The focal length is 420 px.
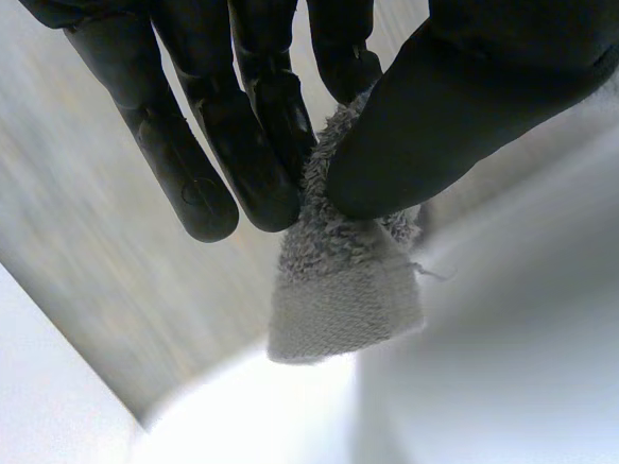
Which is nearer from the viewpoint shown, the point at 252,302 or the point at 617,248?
the point at 617,248

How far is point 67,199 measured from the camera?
510 millimetres

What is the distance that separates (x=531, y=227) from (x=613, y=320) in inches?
7.40

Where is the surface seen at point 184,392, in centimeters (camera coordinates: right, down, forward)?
(-17.7, 22.7, 59.2)

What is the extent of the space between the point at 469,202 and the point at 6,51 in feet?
1.998

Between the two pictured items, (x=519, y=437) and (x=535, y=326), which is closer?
(x=519, y=437)

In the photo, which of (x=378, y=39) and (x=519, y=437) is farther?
(x=378, y=39)

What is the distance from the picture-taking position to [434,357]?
45.5cm

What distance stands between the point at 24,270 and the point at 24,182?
10.9 cm

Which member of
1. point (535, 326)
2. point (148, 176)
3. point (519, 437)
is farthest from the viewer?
point (148, 176)

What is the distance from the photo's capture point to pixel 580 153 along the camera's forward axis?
2.073 ft

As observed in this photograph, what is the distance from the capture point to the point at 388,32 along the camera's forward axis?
0.535m

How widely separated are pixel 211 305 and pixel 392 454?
30.8cm

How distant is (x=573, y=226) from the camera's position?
0.516 m

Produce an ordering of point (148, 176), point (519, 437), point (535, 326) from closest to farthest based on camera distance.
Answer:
point (519, 437), point (535, 326), point (148, 176)

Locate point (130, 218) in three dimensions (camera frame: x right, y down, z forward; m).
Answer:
(-0.225, -0.017, 0.530)

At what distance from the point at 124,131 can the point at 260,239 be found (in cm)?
21.3

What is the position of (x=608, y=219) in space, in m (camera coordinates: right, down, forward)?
(0.371, -0.016, 0.501)

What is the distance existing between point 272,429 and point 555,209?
0.464m

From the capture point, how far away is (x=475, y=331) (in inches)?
18.01

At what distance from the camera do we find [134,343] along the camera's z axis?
1.869ft

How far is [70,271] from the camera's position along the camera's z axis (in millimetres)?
530

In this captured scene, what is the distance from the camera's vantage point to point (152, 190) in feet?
1.727
